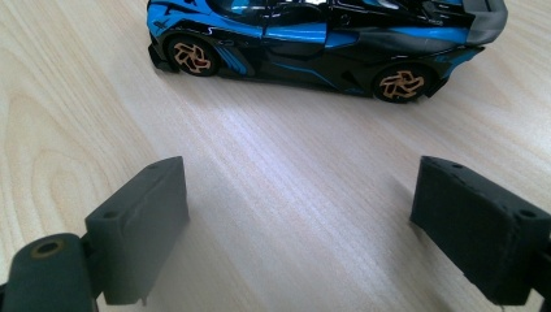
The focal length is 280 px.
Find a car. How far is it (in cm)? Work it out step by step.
Location: (319, 39)
Edge pixels: (148, 52), (478, 52)
Size in pixels = 478 − 148 = 330 px
True size ≈ 13.7 cm
Depth = focal length × true size ÷ size in pixels = 280 × 13.7 ÷ 330 = 11.6 cm
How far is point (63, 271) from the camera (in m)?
0.048
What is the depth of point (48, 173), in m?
0.110
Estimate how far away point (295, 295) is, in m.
0.089
